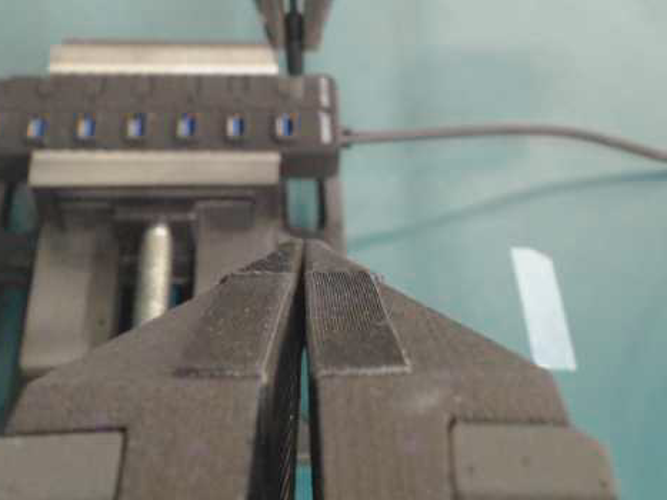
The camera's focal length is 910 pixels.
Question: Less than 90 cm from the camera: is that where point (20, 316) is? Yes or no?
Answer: yes

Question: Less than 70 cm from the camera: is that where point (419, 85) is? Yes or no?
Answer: yes

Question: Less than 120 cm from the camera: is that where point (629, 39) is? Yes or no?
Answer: yes

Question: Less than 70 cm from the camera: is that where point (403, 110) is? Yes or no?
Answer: yes

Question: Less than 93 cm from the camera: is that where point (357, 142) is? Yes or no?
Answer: yes

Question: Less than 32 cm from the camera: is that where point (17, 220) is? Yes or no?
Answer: no

